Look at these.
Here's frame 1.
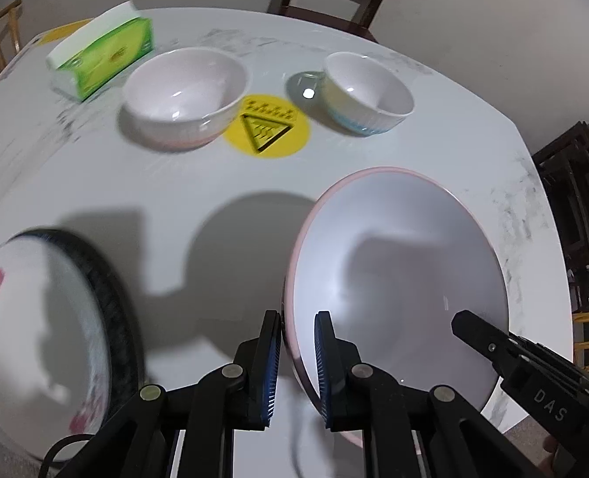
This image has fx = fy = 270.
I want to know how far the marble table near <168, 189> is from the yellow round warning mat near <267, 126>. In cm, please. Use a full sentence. The distance of the marble table near <168, 189> from the yellow round warning mat near <267, 126> is about 12.5 centimetres.
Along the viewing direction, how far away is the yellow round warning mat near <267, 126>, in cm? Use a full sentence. The estimated depth of the yellow round warning mat near <267, 126> from the camera is 27.3 centimetres.
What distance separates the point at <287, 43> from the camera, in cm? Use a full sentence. The estimated depth of the point at <287, 43> from the camera is 35.1 centimetres.
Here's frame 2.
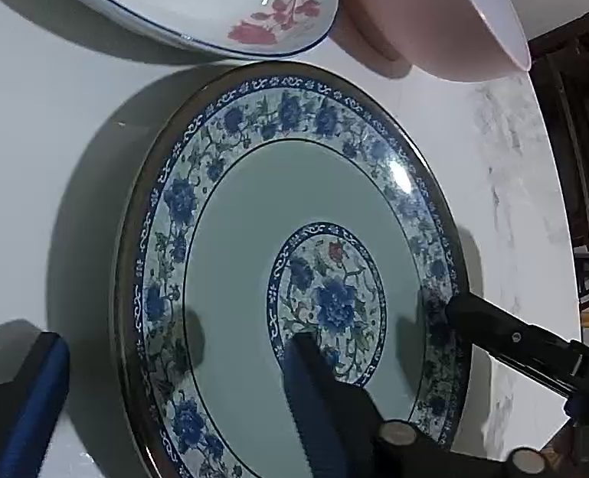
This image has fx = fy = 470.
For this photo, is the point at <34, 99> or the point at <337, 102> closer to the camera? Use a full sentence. Of the point at <34, 99> and the point at <337, 102>, the shallower in depth is the point at <34, 99>.
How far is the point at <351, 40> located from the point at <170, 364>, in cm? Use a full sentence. The point at <351, 40> and the point at <170, 364> sit about 21.9 centimetres from each other.
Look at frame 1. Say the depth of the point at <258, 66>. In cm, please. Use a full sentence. Measured from the camera, the point at <258, 66> is 31.0 centimetres away.
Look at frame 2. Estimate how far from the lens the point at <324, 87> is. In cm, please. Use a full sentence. From where the picture was taken, the point at <324, 87> is about 19.5 centimetres away.
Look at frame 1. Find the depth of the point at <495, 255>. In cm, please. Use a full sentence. The point at <495, 255> sits 14.6 centimetres from the camera.
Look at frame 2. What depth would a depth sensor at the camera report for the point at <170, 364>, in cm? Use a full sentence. Looking through the camera, the point at <170, 364> is about 12.8 centimetres away.
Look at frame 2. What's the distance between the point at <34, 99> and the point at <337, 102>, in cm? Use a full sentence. The direct distance between the point at <34, 99> and the point at <337, 102> works out to 12.7 centimetres.
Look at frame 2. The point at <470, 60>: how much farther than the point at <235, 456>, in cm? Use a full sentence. How much farther the point at <470, 60> is than the point at <235, 456> from the camera: 9.3 centimetres.
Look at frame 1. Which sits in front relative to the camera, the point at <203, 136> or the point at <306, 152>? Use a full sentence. Between the point at <203, 136> and the point at <306, 152>, the one more in the foreground is the point at <203, 136>.
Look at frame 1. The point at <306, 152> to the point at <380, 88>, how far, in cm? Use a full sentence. The 3D distance between the point at <306, 152> and the point at <380, 88> comes to 15.1 centimetres.
